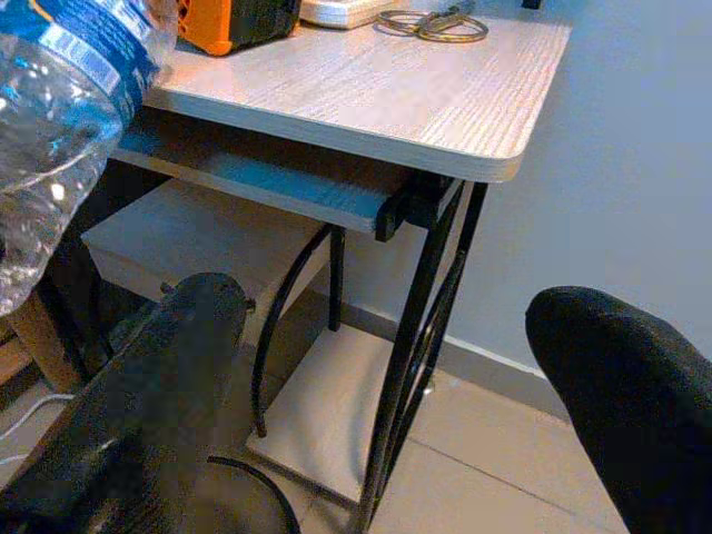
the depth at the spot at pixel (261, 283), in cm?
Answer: roughly 63.4 cm
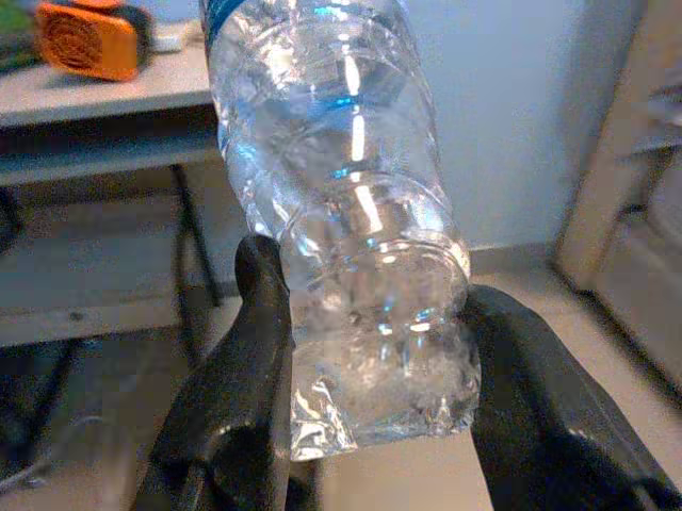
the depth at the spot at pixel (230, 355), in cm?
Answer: roughly 6.9 cm
